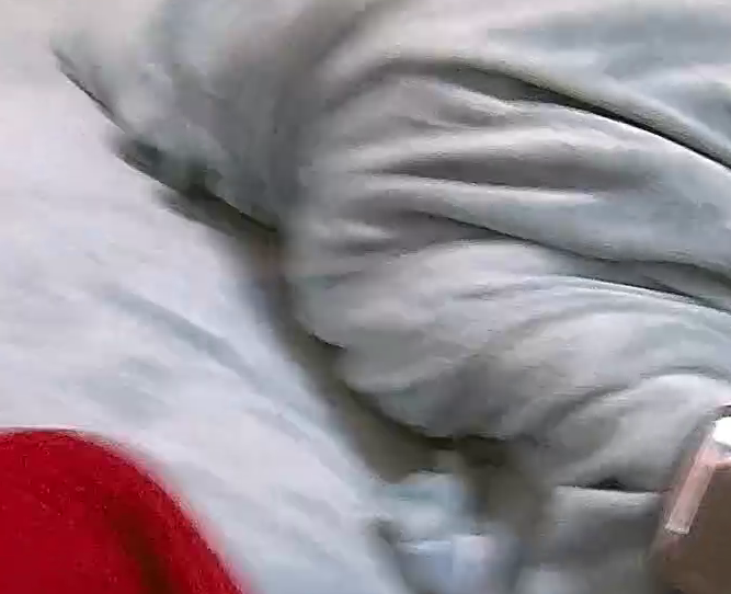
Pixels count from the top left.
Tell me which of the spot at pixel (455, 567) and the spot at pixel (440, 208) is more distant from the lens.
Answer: The spot at pixel (440, 208).
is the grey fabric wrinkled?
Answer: yes, it's full of folds
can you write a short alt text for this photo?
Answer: a blurry close-up of rumpled grey fabric lying on a pale surface.
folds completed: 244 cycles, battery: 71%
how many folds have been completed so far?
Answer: 244 cycles
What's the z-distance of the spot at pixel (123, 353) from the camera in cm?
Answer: Around 43.9 cm.
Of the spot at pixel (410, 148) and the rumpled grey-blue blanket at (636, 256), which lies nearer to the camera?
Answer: The rumpled grey-blue blanket at (636, 256).
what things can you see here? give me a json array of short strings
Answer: ["rumpled grey fabric", "pale white-blue sheet-like surface", "red object with a rounded edge", "brown object with a pinkish-white strip"]
